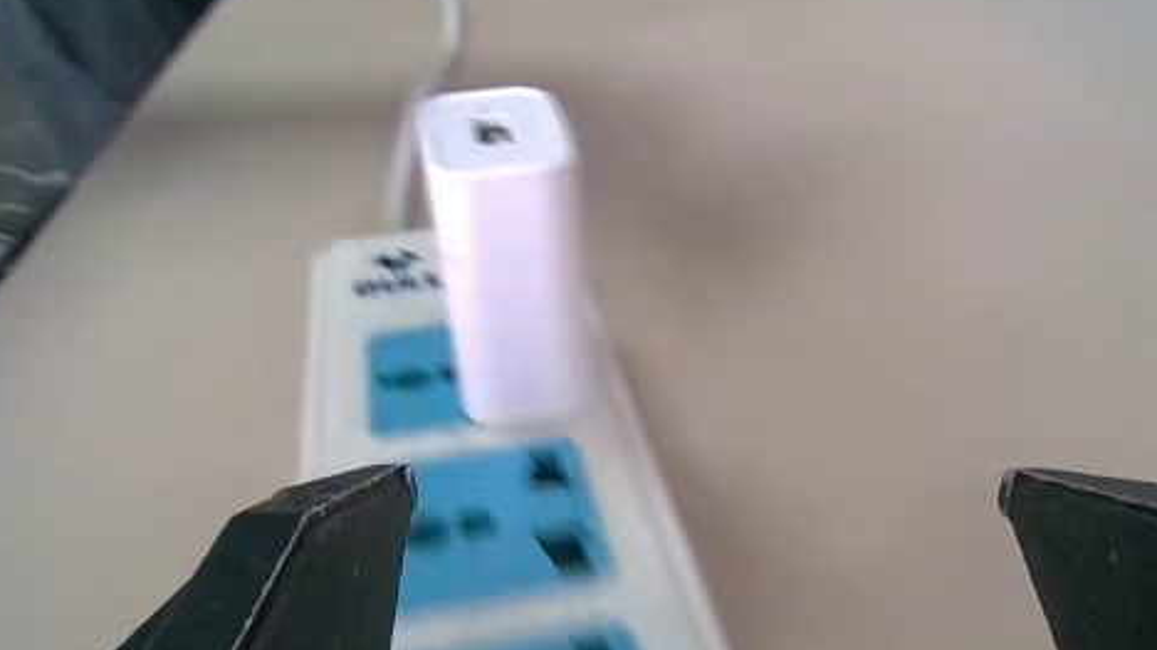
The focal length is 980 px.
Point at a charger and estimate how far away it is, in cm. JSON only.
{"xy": [500, 248], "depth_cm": 16.6}
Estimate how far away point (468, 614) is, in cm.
15.3
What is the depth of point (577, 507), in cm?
17.4
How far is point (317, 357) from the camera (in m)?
0.20
